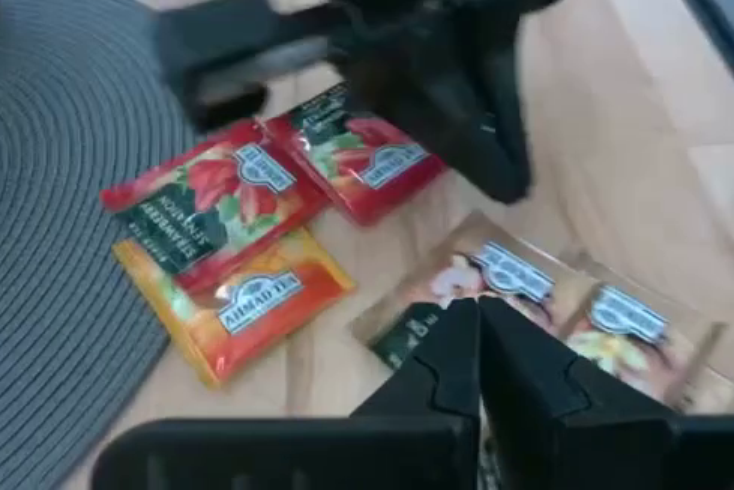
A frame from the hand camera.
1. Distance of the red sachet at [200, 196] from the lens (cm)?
20.7 centimeters
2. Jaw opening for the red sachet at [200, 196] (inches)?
2.8 inches
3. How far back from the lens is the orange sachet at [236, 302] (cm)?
18.6 centimeters
